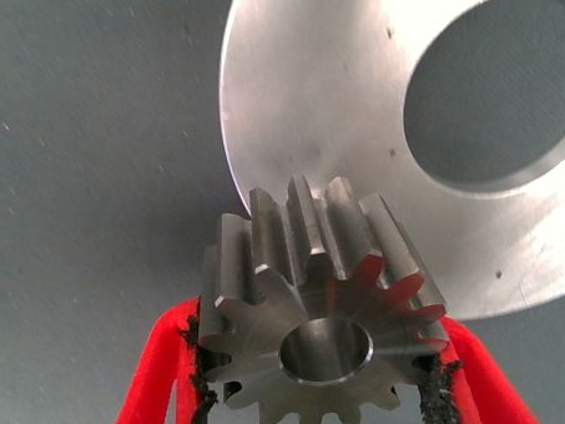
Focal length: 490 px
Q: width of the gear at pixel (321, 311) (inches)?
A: The gear at pixel (321, 311): about 1.5 in.
